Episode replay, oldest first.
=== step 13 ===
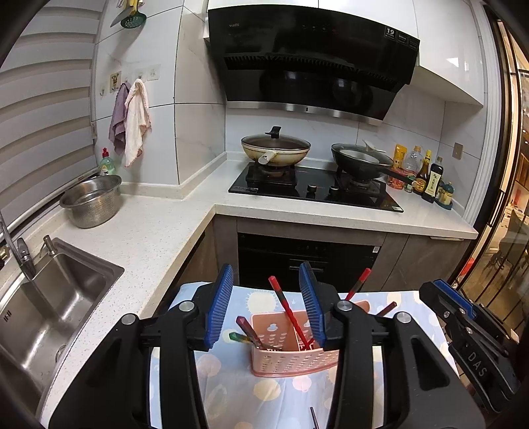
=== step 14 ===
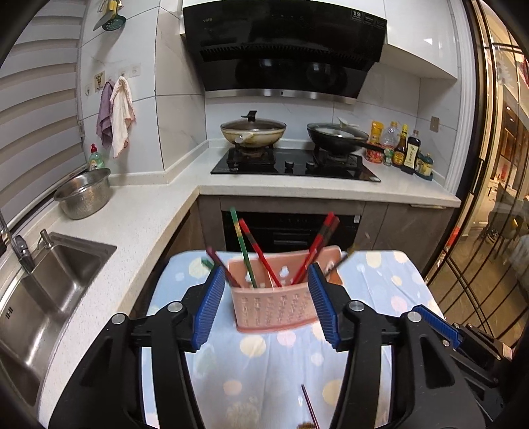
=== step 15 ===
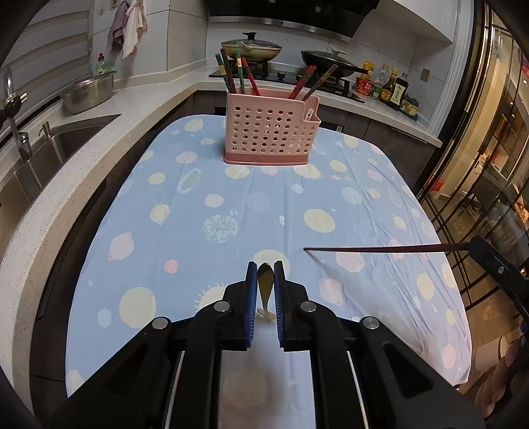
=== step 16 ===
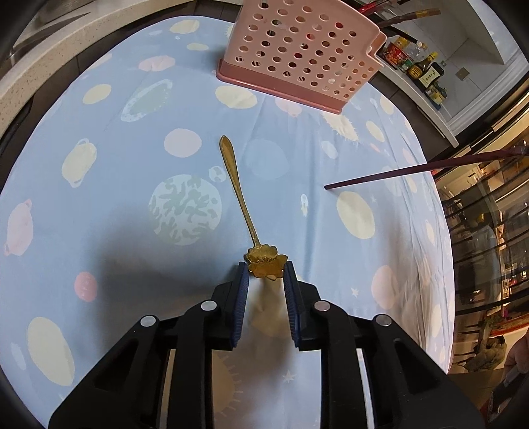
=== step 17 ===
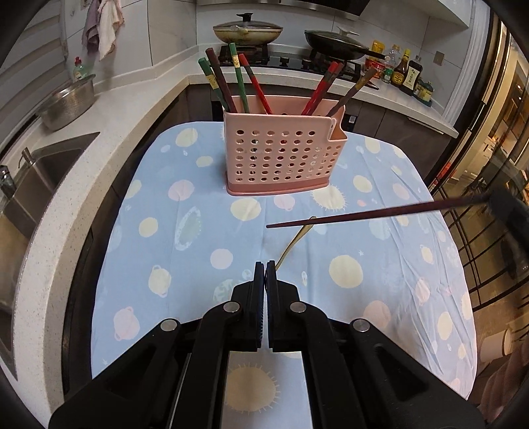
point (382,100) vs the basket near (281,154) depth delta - 0.344 metres.
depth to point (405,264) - 0.275 metres.
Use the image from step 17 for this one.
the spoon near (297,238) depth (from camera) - 0.282 metres.
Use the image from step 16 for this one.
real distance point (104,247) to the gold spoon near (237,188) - 0.104 metres.
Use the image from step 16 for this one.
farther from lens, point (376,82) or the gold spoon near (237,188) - Point (376,82).
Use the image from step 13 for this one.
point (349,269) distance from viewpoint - 0.811 metres.
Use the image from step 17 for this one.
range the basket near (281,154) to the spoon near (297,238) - 0.118 metres.
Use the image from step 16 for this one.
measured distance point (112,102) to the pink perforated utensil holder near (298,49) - 0.195 metres.
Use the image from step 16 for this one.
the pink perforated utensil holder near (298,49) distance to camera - 0.160 metres.
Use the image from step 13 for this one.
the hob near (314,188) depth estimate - 0.799 metres.
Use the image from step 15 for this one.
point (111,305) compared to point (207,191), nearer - Point (111,305).
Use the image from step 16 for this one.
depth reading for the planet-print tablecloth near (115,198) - 0.111 metres.
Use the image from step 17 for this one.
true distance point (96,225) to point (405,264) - 0.526 metres.
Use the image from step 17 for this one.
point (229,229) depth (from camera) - 0.288 metres.
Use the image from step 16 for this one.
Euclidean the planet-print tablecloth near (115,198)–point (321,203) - 0.165 metres.
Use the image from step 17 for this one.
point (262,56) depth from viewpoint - 0.720 metres.
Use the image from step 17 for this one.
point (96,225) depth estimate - 0.257 metres.
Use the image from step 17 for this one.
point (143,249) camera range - 0.251 metres.
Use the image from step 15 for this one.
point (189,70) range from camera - 0.830 metres.
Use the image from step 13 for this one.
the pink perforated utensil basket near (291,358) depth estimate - 0.225 metres.
